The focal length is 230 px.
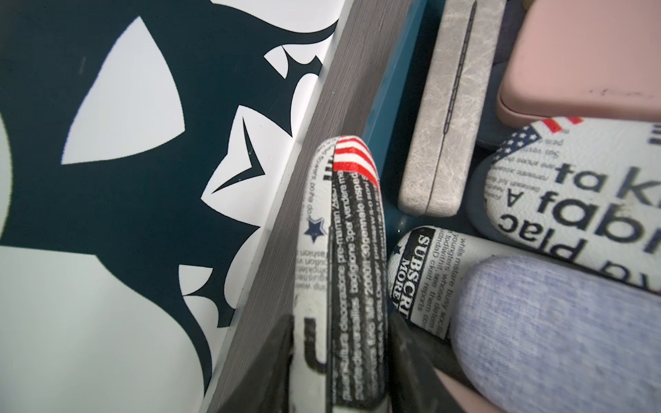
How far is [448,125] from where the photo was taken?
5.00 inches

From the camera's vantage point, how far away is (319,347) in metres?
0.065

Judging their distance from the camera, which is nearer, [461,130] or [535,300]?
[535,300]

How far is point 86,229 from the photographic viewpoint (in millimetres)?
171

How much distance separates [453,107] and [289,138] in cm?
22.7

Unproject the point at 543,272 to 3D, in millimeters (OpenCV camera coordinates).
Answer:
(86, 29, 95)

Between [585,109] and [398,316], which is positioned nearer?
[398,316]

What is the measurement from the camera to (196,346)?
249 millimetres

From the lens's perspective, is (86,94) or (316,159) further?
(86,94)

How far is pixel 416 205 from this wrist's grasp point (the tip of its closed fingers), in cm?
7.3

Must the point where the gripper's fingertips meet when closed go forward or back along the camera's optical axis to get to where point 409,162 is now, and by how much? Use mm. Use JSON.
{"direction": "forward", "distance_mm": 36}

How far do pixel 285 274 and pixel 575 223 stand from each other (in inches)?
8.80

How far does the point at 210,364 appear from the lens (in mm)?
262

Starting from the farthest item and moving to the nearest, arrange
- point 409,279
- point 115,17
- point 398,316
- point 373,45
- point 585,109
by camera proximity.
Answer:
point 373,45
point 115,17
point 409,279
point 585,109
point 398,316

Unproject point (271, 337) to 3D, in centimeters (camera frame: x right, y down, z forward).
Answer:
(-1.9, 3.8, 6.7)

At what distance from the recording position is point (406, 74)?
0.175 meters

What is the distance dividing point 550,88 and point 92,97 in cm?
28.1

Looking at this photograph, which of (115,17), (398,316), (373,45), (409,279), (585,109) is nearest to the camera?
(398,316)

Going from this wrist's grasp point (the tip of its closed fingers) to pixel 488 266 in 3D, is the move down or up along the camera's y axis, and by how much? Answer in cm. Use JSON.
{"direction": "up", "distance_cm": 2.1}

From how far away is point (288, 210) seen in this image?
0.270m

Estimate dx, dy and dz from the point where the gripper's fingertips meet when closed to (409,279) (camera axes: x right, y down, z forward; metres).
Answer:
(0.046, -0.002, 0.051)

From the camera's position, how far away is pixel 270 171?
0.297 meters

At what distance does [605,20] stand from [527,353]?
0.473 ft

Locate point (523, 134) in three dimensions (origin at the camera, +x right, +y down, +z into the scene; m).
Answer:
(0.090, -0.029, 0.111)

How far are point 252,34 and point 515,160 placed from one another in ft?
0.902

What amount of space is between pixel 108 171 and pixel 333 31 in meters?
0.327

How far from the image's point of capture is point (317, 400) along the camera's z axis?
0.062 metres
